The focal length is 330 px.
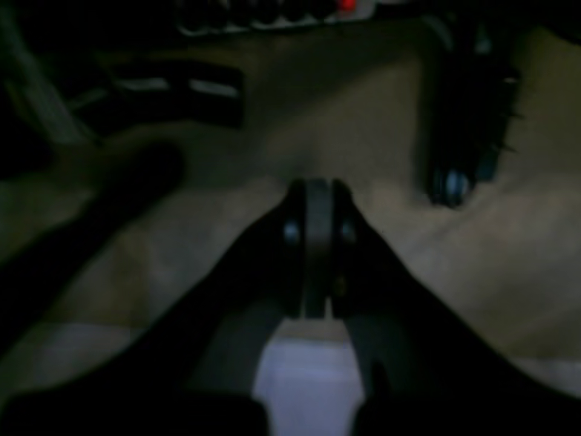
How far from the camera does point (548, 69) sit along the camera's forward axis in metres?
0.574

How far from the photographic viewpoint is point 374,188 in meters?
0.760

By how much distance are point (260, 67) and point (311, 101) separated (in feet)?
0.385

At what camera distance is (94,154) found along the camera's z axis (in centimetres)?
82.9

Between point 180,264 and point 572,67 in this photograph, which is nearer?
point 572,67

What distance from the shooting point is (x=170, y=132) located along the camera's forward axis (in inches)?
29.98

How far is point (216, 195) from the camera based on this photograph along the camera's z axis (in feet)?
2.777

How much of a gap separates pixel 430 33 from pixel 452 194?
323mm

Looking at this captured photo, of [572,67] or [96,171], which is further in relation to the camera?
[96,171]

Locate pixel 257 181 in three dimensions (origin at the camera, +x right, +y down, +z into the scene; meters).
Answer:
(-0.078, -0.087, 0.802)

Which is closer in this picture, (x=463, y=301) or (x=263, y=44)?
(x=263, y=44)

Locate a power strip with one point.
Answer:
(279,15)

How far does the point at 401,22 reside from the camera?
568 mm

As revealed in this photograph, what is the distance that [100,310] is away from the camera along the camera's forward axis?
3.975 feet

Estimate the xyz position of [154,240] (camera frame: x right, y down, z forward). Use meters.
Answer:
(-0.390, 0.064, 0.974)

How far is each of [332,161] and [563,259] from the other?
25.45 inches

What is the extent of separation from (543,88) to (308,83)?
44.7 cm

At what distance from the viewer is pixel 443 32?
1.725 ft
